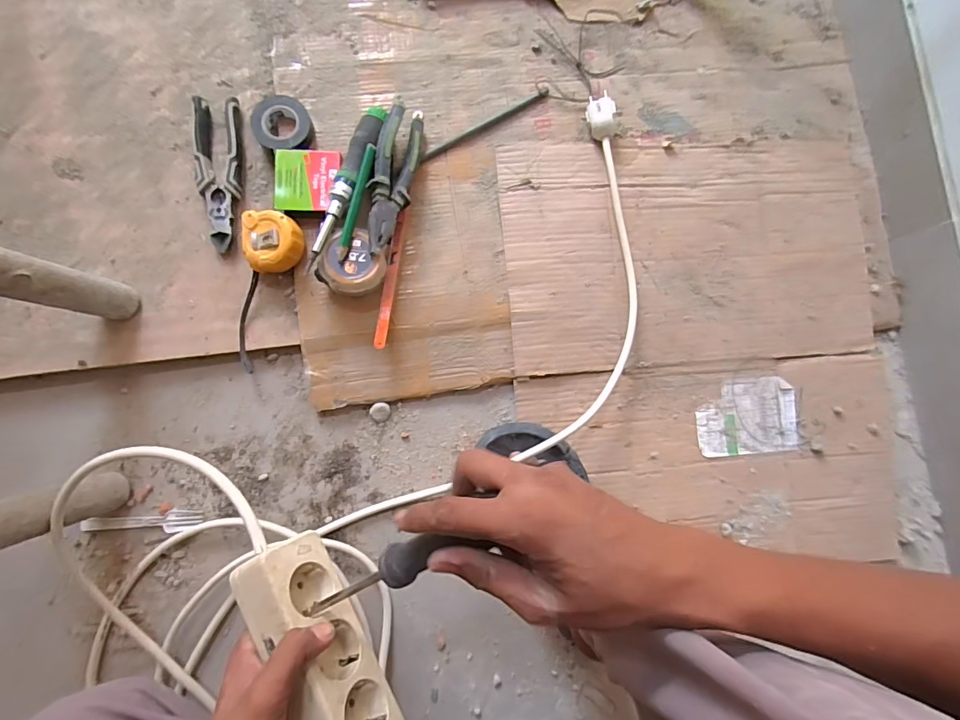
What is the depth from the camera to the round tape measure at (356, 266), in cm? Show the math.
Edge pixels: (317, 262), (386, 262)
Real size across the view ≈ 8.0 cm
Apparent size = 386 - 317 = 69 px
Focal length ≈ 460 px
Distance from the camera = focal length * real size / apparent size = 460 * 8.0 / 69 = 53.3 cm
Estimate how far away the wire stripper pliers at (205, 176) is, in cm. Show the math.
Edge pixels: (207, 104), (214, 248)
Real size across the view ≈ 17.0 cm
Apparent size = sqrt((214 - 207)^2 + (248 - 104)^2) = 144 px
Distance from the camera = focal length * real size / apparent size = 460 * 17.0 / 144 = 54.3 cm
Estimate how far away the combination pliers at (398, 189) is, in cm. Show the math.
Edge pixels: (402, 105), (372, 256)
Real size across the view ≈ 18.0 cm
Apparent size = sqrt((402 - 372)^2 + (256 - 105)^2) = 154 px
Distance from the camera = focal length * real size / apparent size = 460 * 18.0 / 154 = 53.8 cm
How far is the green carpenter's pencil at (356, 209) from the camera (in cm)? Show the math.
Edge pixels: (372, 144), (339, 263)
Real size across the view ≈ 13.7 cm
Apparent size = sqrt((372 - 339)^2 + (263 - 144)^2) = 123 px
Distance from the camera = focal length * real size / apparent size = 460 * 13.7 / 123 = 51.2 cm
